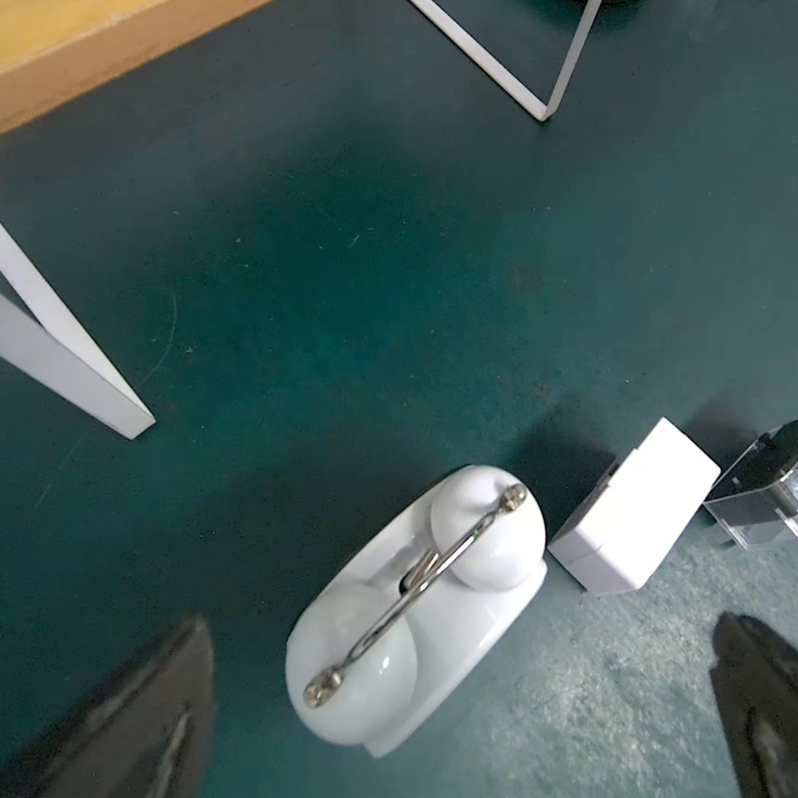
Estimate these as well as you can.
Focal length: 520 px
- Taking error as where the robot ended minus where it should be, in image x increasing rightward: if it should be at the white twin-bell clock located at (x=418, y=607) but ended at the white square clock located at (x=635, y=520), is the error positive or negative?
= positive
- Between the white square clock located at (x=635, y=520) and the white twin-bell clock located at (x=418, y=607), which would max() with key set to pixel x return, the white square clock located at (x=635, y=520) or the white twin-bell clock located at (x=418, y=607)?
= the white square clock
